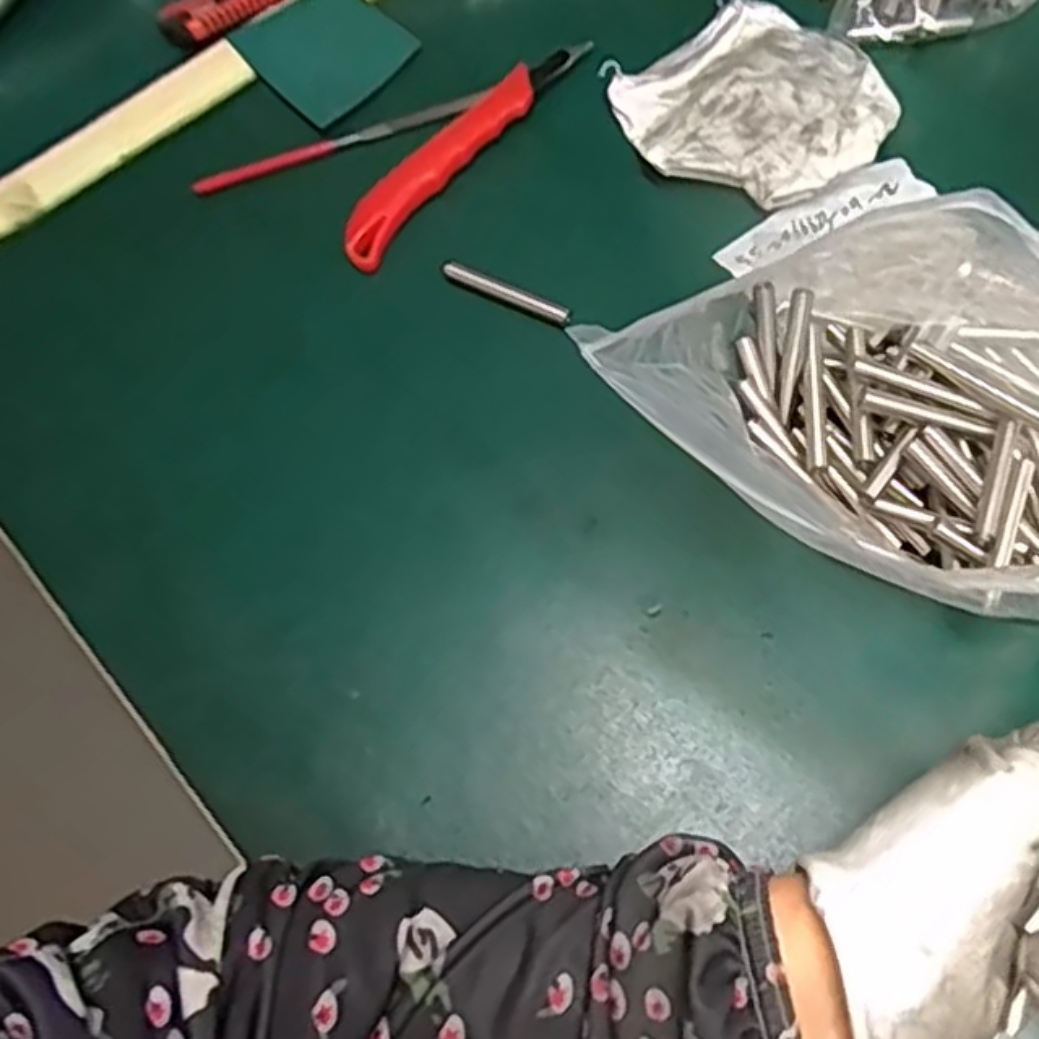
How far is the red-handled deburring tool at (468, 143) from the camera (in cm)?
43.6
